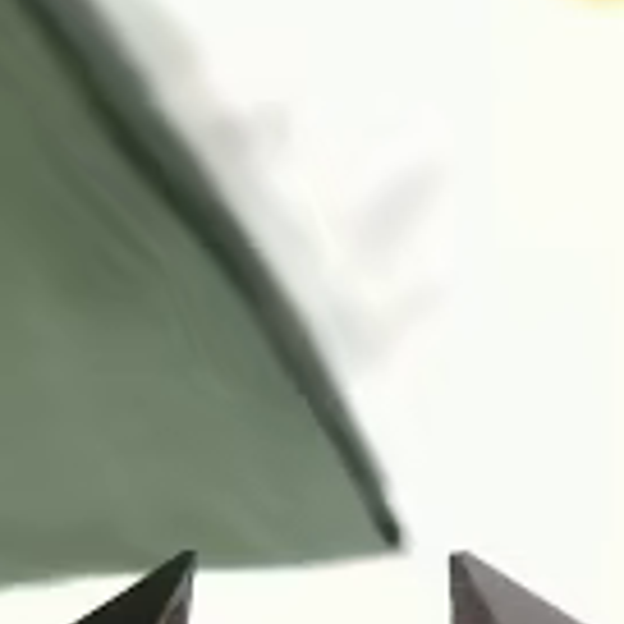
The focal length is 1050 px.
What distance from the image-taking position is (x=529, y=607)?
0.16 metres

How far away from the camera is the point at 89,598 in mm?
313

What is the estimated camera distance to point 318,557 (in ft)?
0.86

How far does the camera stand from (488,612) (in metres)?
0.16
